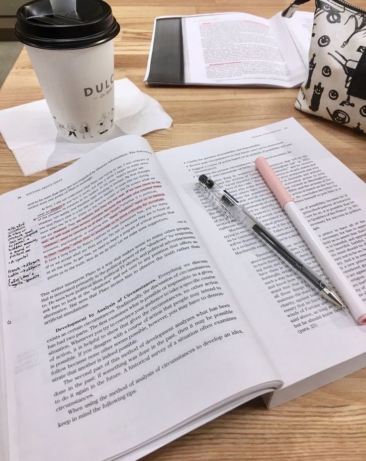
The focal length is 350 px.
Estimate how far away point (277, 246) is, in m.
0.378
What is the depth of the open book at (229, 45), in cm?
68.3
